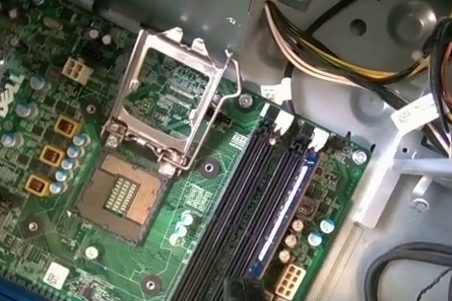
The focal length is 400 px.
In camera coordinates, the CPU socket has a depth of 22.6 centimetres.
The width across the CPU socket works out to 4.0 centimetres.
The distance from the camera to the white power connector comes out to 21.8 centimetres.
